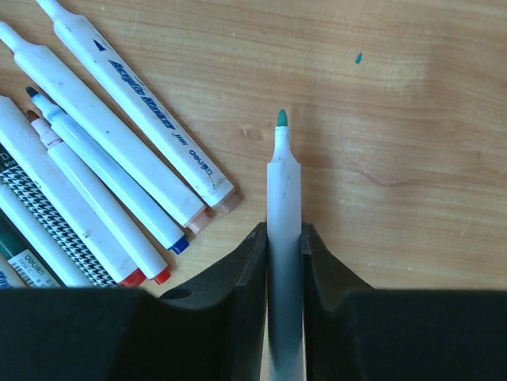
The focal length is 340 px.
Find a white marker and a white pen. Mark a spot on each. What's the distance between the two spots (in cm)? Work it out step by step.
White marker: pixel (77, 33), depth ≈ 12.4 cm
White pen: pixel (133, 196), depth ≈ 14.1 cm
Difference across the image ≈ 6.1 cm
Depth difference = 14.1 - 12.4 = 1.7 cm
Distance = sqrt(difference across the image^2 + depth difference^2) = sqrt(6.1^2 + 1.7^2) = 6.3 cm
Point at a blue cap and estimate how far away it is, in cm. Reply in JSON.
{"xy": [180, 246], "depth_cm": 14.8}
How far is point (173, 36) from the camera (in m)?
0.132
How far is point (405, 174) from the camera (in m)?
0.147
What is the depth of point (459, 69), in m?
0.137
